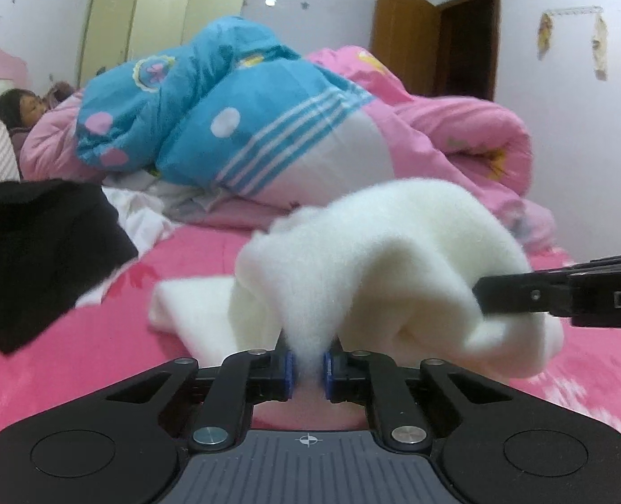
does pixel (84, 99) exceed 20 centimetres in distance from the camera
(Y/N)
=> Y.
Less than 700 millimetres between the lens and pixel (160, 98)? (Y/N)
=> Y.
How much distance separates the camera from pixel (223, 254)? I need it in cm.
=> It's 49.9 centimetres away.
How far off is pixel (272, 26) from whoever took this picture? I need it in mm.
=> It's 2119 millimetres away.
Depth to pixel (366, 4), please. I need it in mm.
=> Close to 2142 millimetres.
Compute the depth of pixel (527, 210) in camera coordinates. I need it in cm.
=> Roughly 74.0 centimetres.
